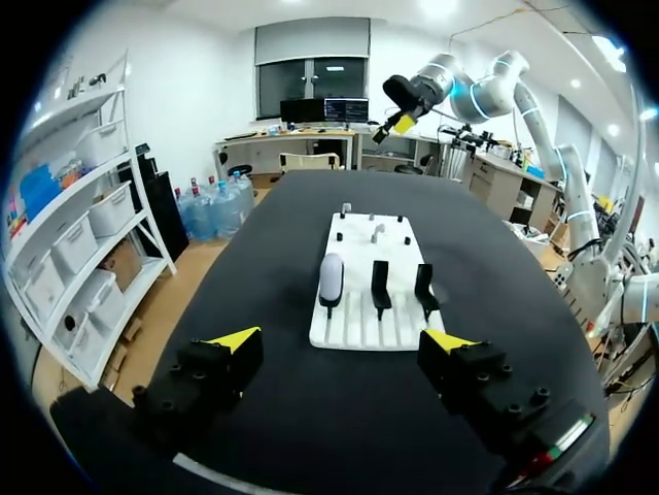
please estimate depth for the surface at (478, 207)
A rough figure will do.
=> 0.5 meters
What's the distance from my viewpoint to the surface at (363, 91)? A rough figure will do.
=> 2.3 meters
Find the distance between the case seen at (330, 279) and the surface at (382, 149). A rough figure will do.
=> 2.8 meters
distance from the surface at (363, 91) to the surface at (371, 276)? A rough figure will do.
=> 3.0 meters
